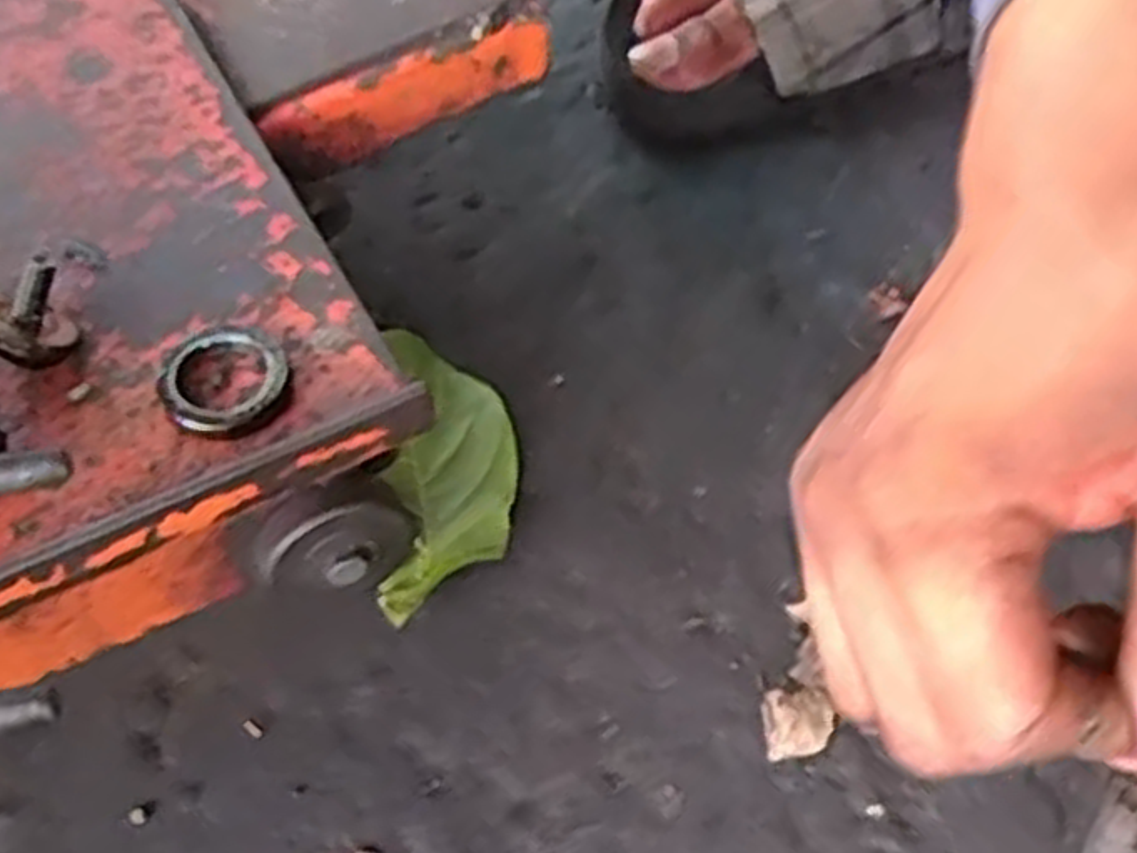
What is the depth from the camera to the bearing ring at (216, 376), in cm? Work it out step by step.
Opposite edges: (156, 382), (291, 382)
True size across the view ≈ 2.8 cm
Size in the image = 291 - 156 = 135 px
Focal length ≈ 1220 px
Distance from the camera = focal length × true size / size in the image = 1220 × 2.8 / 135 = 25.3 cm
